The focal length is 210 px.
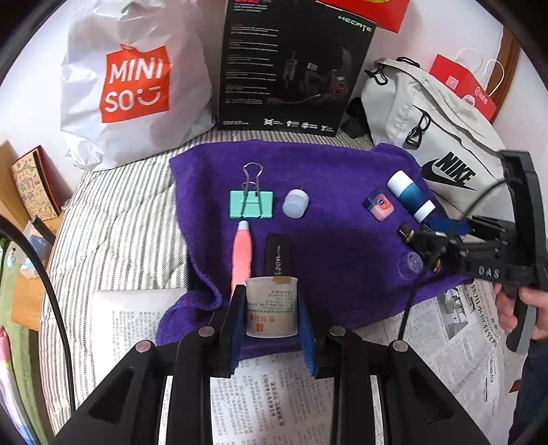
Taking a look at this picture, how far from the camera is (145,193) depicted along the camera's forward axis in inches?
8.54

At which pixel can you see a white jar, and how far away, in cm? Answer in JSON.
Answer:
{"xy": [271, 306], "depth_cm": 9.9}

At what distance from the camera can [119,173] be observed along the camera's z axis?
0.229 metres

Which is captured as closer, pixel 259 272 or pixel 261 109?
pixel 259 272

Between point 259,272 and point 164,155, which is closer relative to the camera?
point 259,272

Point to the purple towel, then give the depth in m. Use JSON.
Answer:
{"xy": [343, 246], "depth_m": 0.207}

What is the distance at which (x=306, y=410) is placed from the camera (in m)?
0.124

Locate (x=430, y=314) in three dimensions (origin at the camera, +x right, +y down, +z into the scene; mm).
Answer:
(187, 89, 181)

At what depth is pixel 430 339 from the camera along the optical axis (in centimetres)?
16.4

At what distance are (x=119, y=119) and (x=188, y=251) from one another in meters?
0.183

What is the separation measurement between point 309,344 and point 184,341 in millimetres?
50

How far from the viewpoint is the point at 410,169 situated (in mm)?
273

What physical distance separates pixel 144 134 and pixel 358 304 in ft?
0.996

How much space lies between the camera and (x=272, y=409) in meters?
0.123

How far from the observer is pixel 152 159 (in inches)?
9.80

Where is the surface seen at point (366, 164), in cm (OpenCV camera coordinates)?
(13.9, -10.6, 27.0)

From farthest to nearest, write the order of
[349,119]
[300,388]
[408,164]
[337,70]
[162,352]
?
[349,119]
[408,164]
[337,70]
[300,388]
[162,352]

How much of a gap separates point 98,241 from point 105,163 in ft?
0.409

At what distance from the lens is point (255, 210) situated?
8.12 inches
